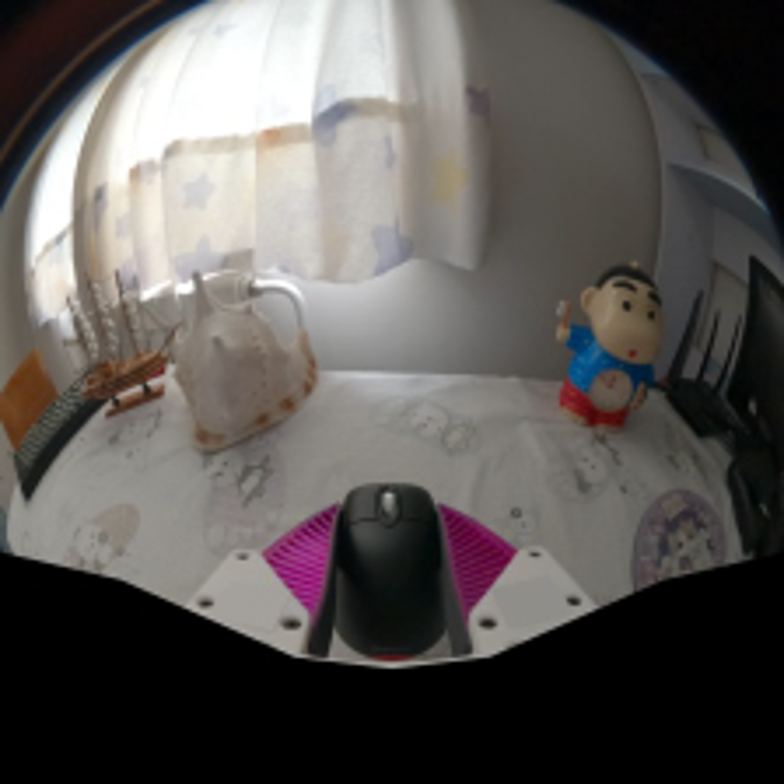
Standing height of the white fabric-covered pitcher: 5.7 in
